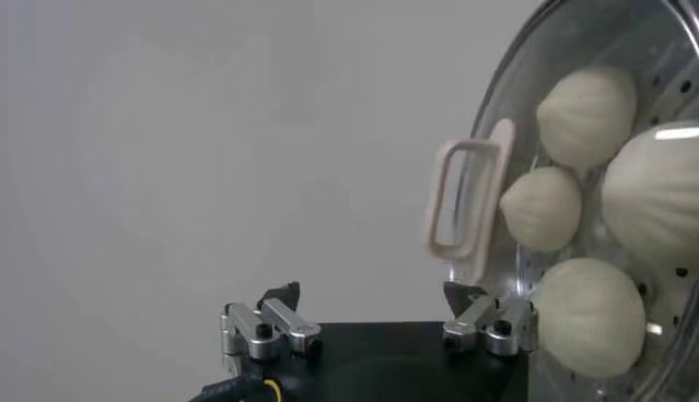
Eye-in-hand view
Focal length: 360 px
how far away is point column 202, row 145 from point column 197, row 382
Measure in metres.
0.381 metres

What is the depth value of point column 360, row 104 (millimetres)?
557 millimetres

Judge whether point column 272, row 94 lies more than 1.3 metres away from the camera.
Nope

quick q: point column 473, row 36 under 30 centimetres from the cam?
Nope

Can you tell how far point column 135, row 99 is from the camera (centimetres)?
55.2 centimetres

